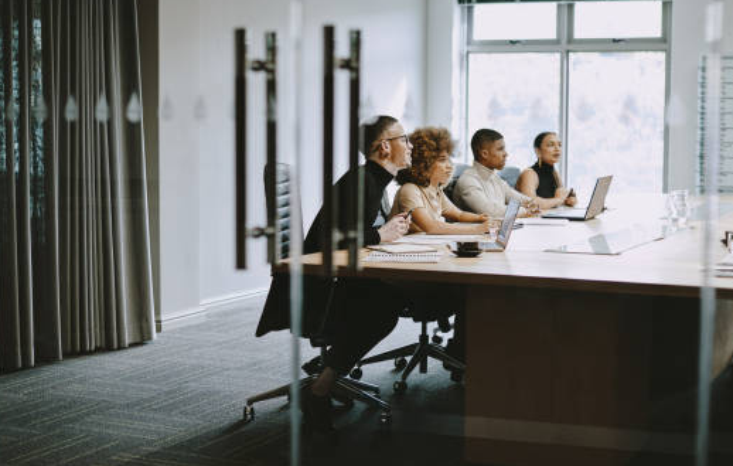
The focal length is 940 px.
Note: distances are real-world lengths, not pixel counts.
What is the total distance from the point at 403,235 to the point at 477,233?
406 millimetres

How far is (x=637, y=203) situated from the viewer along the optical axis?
145 inches

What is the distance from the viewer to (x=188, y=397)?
4.20m

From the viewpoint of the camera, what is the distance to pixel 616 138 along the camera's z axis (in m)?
3.18

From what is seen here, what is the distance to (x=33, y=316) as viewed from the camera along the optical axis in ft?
13.3

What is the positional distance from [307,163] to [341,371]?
1.15 meters

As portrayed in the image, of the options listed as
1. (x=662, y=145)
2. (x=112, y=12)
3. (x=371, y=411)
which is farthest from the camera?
(x=112, y=12)

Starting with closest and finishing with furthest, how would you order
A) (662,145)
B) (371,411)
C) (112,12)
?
1. (662,145)
2. (371,411)
3. (112,12)

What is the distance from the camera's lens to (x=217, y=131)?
3826 millimetres

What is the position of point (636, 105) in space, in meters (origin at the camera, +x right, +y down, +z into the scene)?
(0.89, -0.42, 3.09)

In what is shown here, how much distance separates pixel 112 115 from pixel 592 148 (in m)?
2.43

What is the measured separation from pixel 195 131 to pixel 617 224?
2.04m

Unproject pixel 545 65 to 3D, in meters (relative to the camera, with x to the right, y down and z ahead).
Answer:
(0.65, -0.60, 3.36)

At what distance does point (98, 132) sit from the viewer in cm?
442

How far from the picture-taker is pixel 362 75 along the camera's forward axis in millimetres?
3048

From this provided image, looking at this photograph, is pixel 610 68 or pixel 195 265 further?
pixel 195 265

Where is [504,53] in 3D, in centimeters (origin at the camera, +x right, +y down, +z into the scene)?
(53, -69, 357)

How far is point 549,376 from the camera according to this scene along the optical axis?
11.1 feet

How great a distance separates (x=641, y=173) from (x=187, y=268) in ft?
7.92

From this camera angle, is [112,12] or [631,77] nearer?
[631,77]

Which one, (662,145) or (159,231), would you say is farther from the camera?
(159,231)

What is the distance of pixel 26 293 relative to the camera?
3939 millimetres

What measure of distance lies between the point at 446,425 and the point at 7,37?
240 cm
